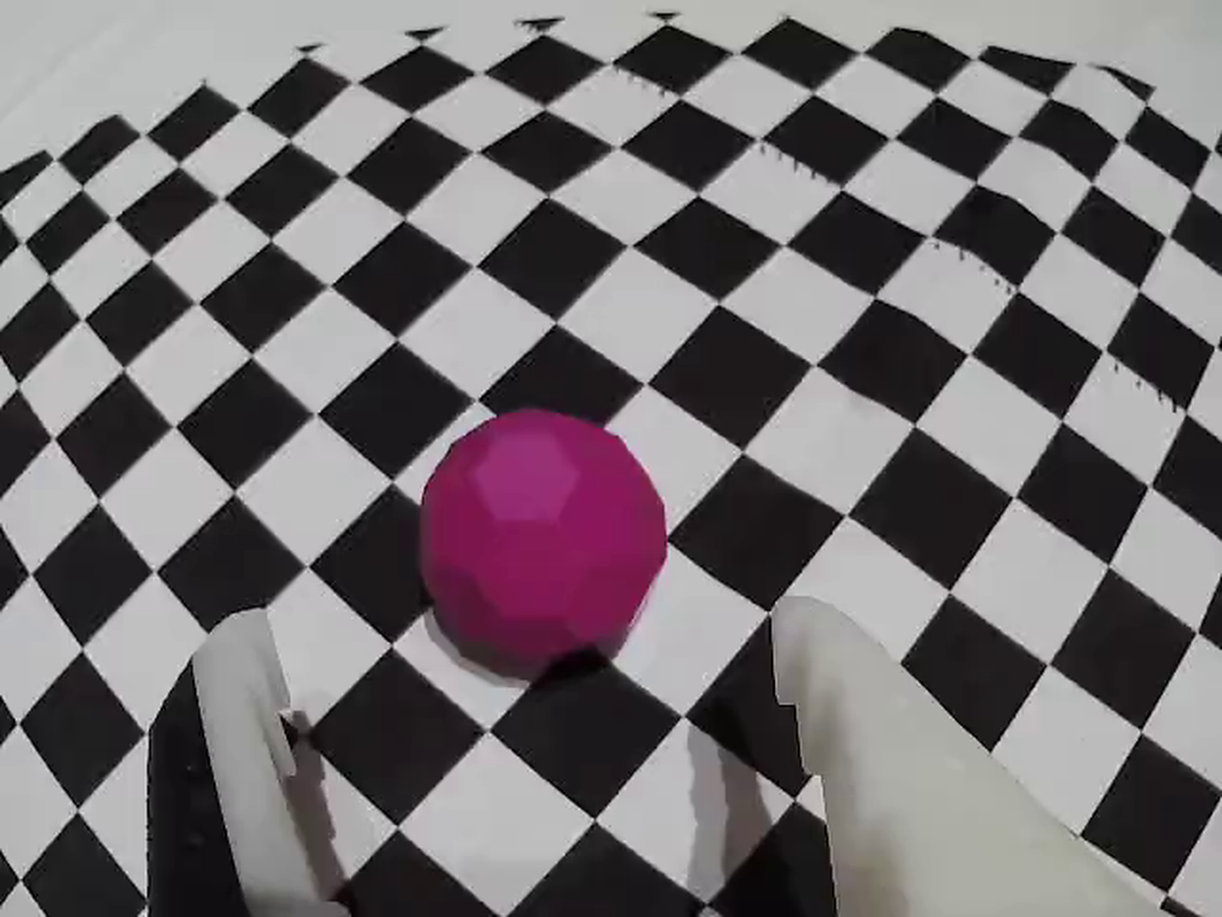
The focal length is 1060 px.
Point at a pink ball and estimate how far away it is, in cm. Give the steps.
Location: (541, 511)
Opposite edges: (544, 411), (544, 660)
Apparent size = 660 - 411 = 249 px
Actual size ≈ 3.2 cm
Depth = focal length * actual size / apparent size = 1060 * 3.2 / 249 = 13.6 cm
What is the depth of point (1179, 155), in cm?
20.9
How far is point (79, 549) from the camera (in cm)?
15.4
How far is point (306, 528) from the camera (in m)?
0.158
